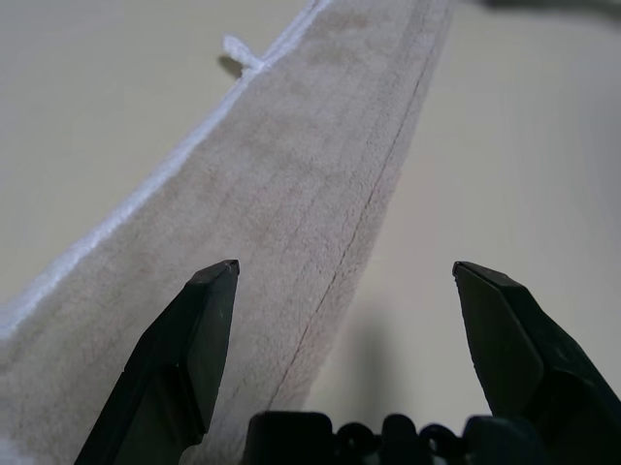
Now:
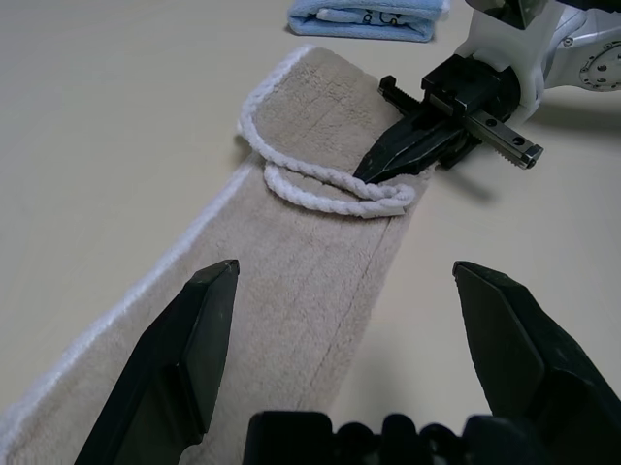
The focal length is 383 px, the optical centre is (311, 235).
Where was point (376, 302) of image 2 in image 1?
[377, 235]
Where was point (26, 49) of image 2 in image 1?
out of view
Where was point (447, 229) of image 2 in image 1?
[447, 167]
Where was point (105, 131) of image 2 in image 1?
[70, 34]
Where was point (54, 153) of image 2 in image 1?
[9, 54]
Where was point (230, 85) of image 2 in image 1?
out of view
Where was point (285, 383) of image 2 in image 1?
[286, 311]
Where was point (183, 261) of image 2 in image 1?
[172, 184]
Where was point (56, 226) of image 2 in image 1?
[21, 138]
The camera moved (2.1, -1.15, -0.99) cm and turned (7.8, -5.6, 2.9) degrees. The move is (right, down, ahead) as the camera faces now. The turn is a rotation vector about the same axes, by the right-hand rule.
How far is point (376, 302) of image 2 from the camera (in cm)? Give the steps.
Match in image 1: (377, 235)
Lens distortion: small
Without the rotation = (377, 235) rotated by (-7.8, 5.6, -2.9) degrees = (418, 284)
Shift in x = 418 - 376 = 42 px
Pixels from centre = 418 - 311 = 107 px
Depth = (focal length × move right - pixels from centre × move ahead) / shift = (383 × 2.1 - 107 × (-0.99)) / 42 = (804.3 - (-105.93)) / 42 = 910.23 / 42 = 21.7 cm
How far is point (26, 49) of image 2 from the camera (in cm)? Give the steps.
Match in image 1: out of view, so can't triangulate
Depth by eye ≈ 45.0 cm
